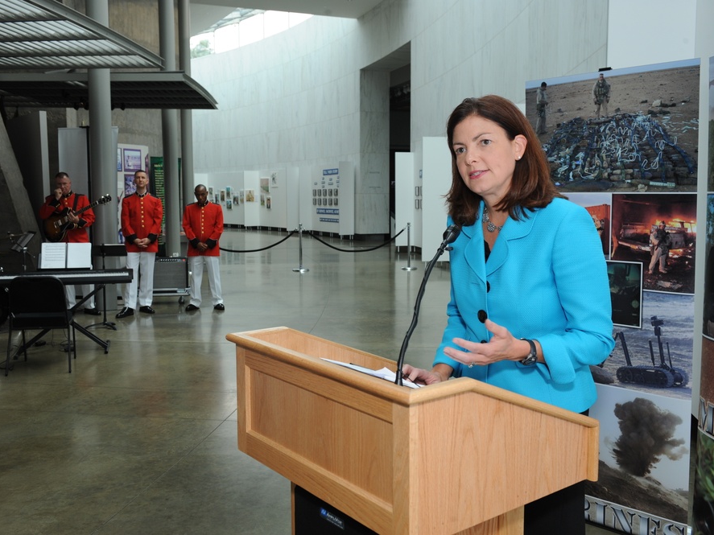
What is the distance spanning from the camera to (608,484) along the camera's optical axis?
3473 millimetres

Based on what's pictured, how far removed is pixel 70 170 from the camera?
35.9 feet

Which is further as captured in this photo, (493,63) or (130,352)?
(493,63)

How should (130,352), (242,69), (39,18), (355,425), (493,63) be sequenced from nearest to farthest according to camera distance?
1. (355,425)
2. (39,18)
3. (130,352)
4. (493,63)
5. (242,69)

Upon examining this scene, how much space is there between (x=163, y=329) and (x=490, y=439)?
814 centimetres

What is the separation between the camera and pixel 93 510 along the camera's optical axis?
12.6 ft

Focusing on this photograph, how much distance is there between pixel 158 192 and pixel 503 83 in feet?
28.5

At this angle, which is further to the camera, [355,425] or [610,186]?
[610,186]

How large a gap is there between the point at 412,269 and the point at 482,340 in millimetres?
14015

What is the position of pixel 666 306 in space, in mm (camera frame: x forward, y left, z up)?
(3309, -1427, -182)

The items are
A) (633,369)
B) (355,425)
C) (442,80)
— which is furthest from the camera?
(442,80)

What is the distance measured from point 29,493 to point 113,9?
1522 cm

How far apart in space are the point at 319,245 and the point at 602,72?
1976 centimetres

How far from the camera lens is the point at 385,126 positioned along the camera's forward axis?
24.5 m

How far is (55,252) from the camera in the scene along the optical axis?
8.20 m

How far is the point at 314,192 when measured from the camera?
2702 cm

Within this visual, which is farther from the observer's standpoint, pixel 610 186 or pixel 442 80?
pixel 442 80

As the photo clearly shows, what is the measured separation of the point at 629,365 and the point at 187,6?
16.0 metres

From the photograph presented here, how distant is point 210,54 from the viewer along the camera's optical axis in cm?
3408

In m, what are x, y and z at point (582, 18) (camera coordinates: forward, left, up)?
(8.91, -2.80, 3.10)

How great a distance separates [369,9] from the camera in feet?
75.2

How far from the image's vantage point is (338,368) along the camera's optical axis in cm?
164

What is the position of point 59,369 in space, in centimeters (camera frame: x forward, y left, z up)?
(708, 294, -101)
